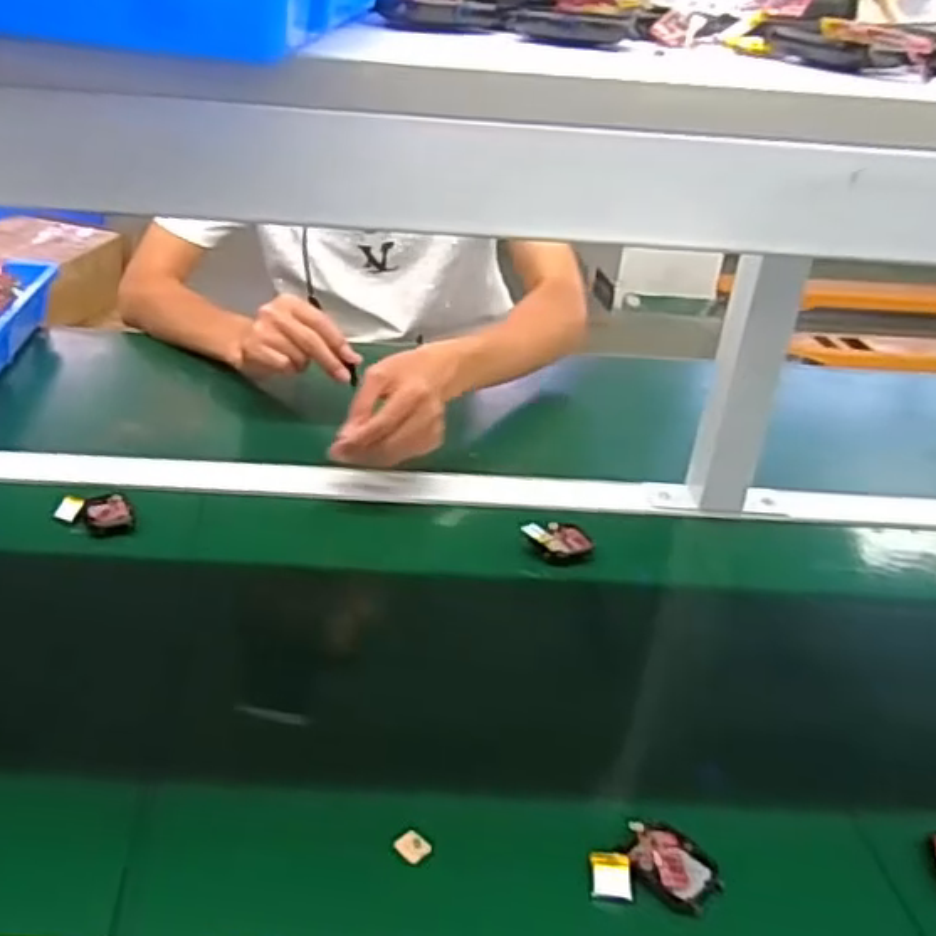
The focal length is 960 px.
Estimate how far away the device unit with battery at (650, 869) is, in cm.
51.8
